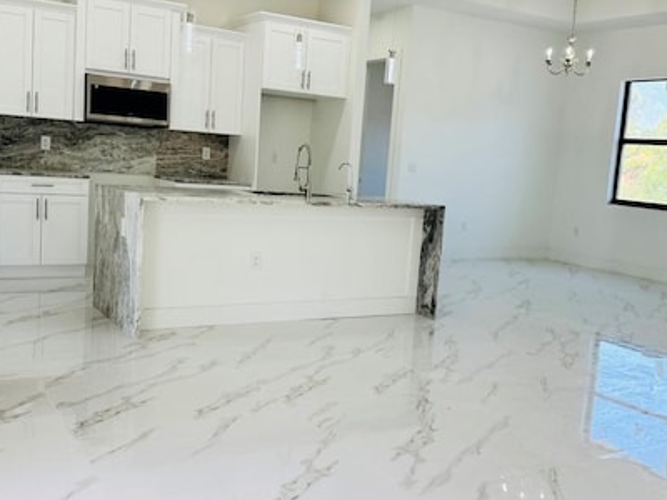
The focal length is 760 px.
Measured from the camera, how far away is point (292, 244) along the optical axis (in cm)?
547

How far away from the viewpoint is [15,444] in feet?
9.96

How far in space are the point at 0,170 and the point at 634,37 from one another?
23.4 feet

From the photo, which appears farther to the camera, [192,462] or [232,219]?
[232,219]

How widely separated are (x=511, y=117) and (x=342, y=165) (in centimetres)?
365

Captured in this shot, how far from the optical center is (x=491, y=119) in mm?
9336

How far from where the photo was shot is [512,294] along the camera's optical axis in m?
7.20

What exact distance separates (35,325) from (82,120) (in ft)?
7.48

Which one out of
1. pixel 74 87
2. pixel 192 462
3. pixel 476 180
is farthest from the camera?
pixel 476 180

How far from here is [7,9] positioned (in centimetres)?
611

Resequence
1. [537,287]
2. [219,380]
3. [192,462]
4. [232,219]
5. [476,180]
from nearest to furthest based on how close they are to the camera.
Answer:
[192,462] → [219,380] → [232,219] → [537,287] → [476,180]

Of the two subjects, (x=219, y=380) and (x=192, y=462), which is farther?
(x=219, y=380)

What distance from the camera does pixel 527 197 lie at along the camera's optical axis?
9.88 metres

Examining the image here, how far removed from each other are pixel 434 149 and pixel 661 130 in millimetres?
2660

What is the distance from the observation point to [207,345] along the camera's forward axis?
15.3 ft

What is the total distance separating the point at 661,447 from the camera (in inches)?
137

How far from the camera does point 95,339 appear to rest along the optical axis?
15.3 ft

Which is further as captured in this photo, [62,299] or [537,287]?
[537,287]

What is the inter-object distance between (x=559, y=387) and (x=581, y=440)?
0.82m

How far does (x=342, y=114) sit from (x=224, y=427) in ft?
14.4

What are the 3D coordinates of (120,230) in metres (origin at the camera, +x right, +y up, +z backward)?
(-1.38, 0.12, -4.93)

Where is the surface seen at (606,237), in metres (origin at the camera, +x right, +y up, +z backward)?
(3.39, 0.16, -9.41)

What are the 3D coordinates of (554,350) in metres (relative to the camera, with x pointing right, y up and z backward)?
(1.49, -0.68, -5.11)
